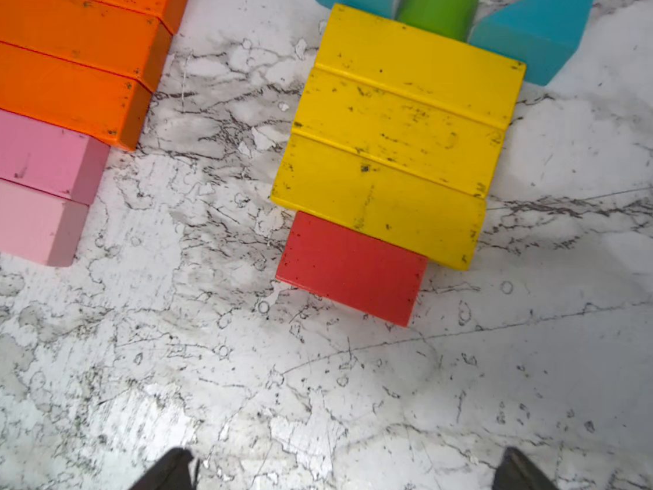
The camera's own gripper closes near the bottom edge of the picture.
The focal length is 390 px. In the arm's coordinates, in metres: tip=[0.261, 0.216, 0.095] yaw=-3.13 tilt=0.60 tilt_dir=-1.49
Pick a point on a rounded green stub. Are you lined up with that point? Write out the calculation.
Rounded green stub: pixel (439, 0)
Going straight down, the gripper lands at: (358, 400)
Error right in the picture ≈ 0.037 m
Error up in the picture ≈ 0.169 m
Picture right, in the arm's axes = (cos(yaw), sin(yaw)) = (cos(-3.13), sin(-3.13)) = (-1.000, -0.012)
Picture up, in the arm's axes = (-sin(yaw), cos(yaw)) = (0.012, -1.000)
Move = error right × picture right + error up × picture up = 0.037 × (-1.000, -0.012) + 0.169 × (0.012, -1.000) = (-0.035, -0.169) m
Goal = tip + move = (0.261, 0.216) + (-0.035, -0.169) = (0.226, 0.047) m
Distance to move = √((-0.035)² + (-0.169)²) = 0.173 m
Lined up (within 0.02 m)? 0.173 ≥ 0.02, so no
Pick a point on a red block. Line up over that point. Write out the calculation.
Red block: pixel (350, 267)
Going straight down, the gripper lands at: (358, 400)
Error right in the picture ≈ -0.003 m
Error up in the picture ≈ 0.055 m
Picture right, in the arm's axes = (cos(yaw), sin(yaw)) = (cos(-3.13), sin(-3.13)) = (-1.000, -0.012)
Picture up, in the arm's axes = (-sin(yaw), cos(yaw)) = (0.012, -1.000)
Move = error right × picture right + error up × picture up = -0.003 × (-1.000, -0.012) + 0.055 × (0.012, -1.000) = (0.004, -0.055) m
Goal = tip + move = (0.261, 0.216) + (0.004, -0.055) = (0.265, 0.161) m
Distance to move = √(0.004² + (-0.055)²) = 0.055 m
Lined up to begin with (within 0.02 m)? 0.055 ≥ 0.02, so no
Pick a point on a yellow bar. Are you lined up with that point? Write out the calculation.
Yellow bar: pixel (396, 207)
Going straight down, the gripper lands at: (358, 400)
Error right in the picture ≈ 0.017 m
Error up in the picture ≈ 0.080 m
Picture right, in the arm's axes = (cos(yaw), sin(yaw)) = (cos(-3.13), sin(-3.13)) = (-1.000, -0.012)
Picture up, in the arm's axes = (-sin(yaw), cos(yaw)) = (0.012, -1.000)
Move = error right × picture right + error up × picture up = 0.017 × (-1.000, -0.012) + 0.080 × (0.012, -1.000) = (-0.016, -0.080) m
Goal = tip + move = (0.261, 0.216) + (-0.016, -0.080) = (0.245, 0.136) m
Distance to move = √((-0.016)² + (-0.080)²) = 0.082 m
Lined up (within 0.02 m)? 0.082 ≥ 0.02, so no
